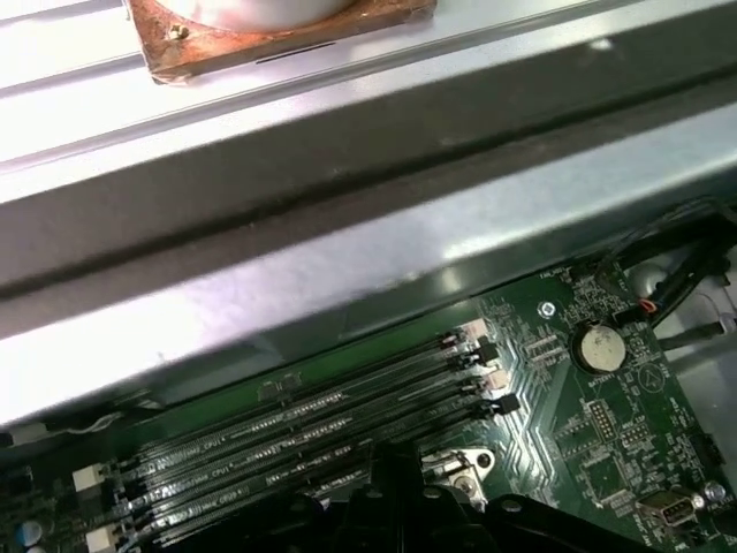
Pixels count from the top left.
<question>As seen in the photo, which lies farther from the camera: the case wall seen at <347, 255> or the spot at pixel <400, 379>?</question>
<answer>the spot at pixel <400, 379></answer>
<question>How far does the spot at pixel <212, 126> lie from the point of view of this shot?</question>
<answer>about 229 millimetres</answer>
<question>Measure the straight-line distance from the case wall seen at <347, 255> to the spot at pixel <400, 379>.</question>
<answer>about 151 millimetres</answer>
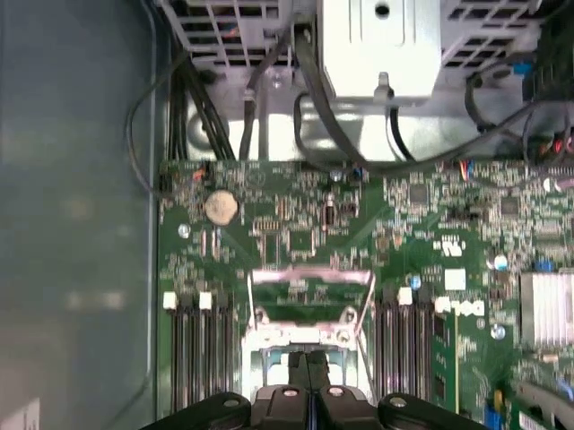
<question>As seen in the photo, which lies farther from the camera: the spot at pixel <545, 347> or the spot at pixel <304, 43>?</question>
<answer>the spot at pixel <545, 347></answer>
<question>How far does the hold-down plate seen at <311, 285> lie from the point of view of this shot?</question>
<answer>about 222 millimetres</answer>
<question>Measure the straight-line distance from the hold-down plate seen at <311, 285> to the spot at pixel <173, 116>.</question>
<answer>about 145 millimetres</answer>
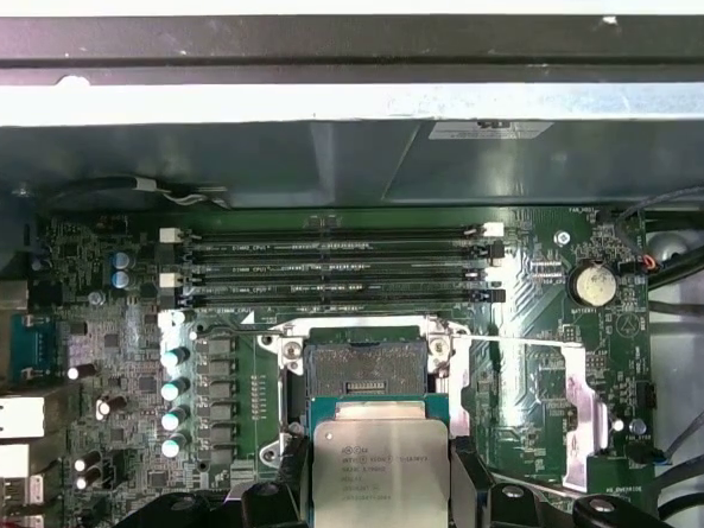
<question>As seen in the photo, which lies farther from the camera: the cpu seen at <379, 478> or the spot at pixel <693, 179>?</question>
<answer>the spot at pixel <693, 179></answer>
<question>How far does the spot at pixel <693, 90> lie from the point of view of this shot?</question>
<answer>about 84 millimetres</answer>
<question>Measure the straight-line distance from the cpu seen at <379, 478> to the socket seen at <366, 363>.</question>
<answer>about 81 millimetres</answer>
